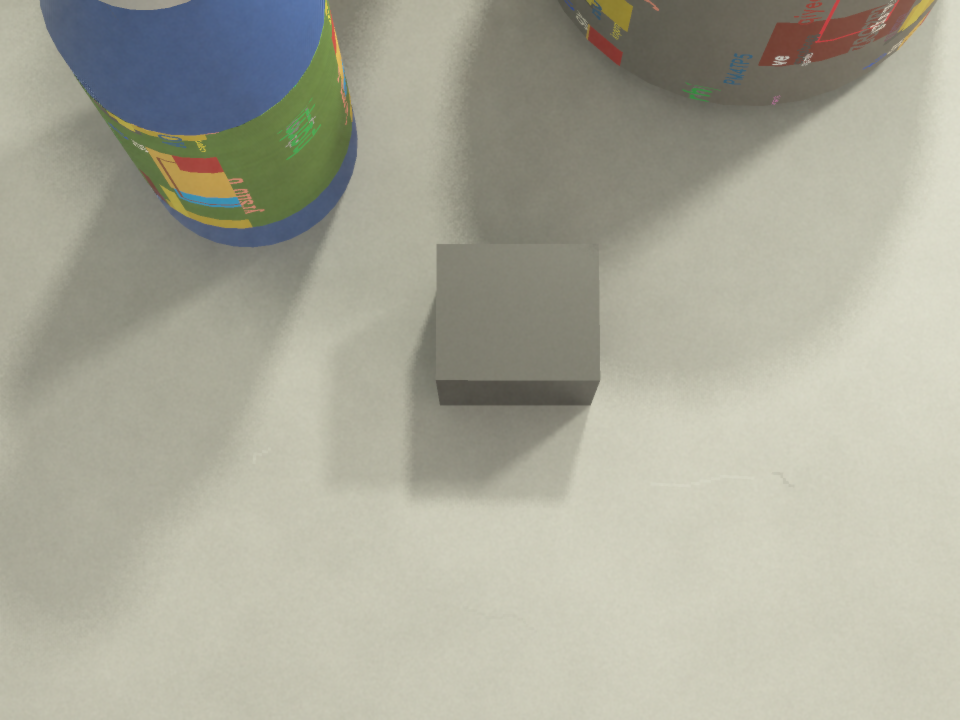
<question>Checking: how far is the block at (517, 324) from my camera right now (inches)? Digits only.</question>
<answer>12.2</answer>
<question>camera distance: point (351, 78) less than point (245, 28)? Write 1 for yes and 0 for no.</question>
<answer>0</answer>
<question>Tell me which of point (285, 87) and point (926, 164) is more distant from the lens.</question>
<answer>point (926, 164)</answer>
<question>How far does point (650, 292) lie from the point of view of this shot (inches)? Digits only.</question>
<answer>13.4</answer>
